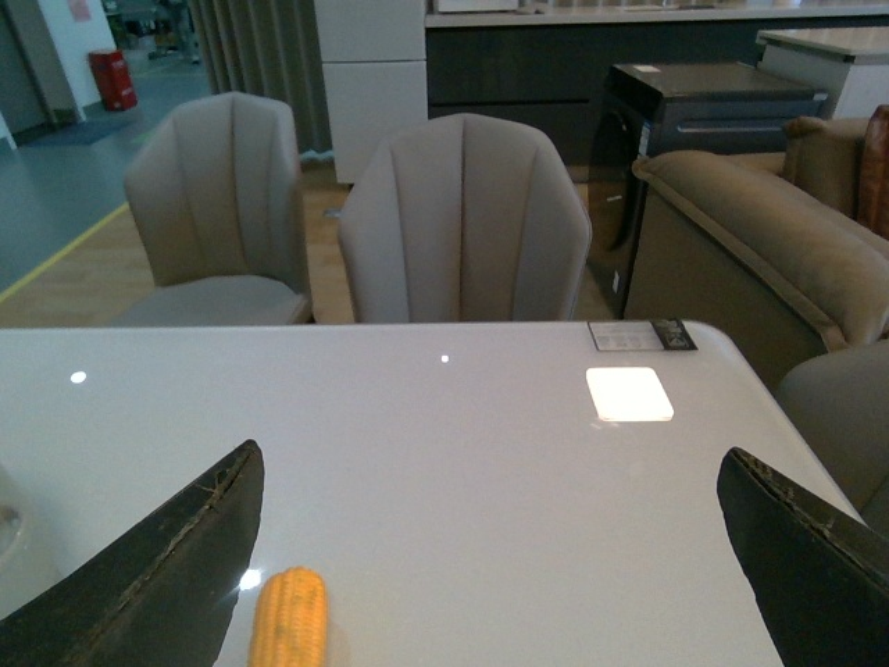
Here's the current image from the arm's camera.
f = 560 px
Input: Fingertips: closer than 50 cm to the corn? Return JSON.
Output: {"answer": true}
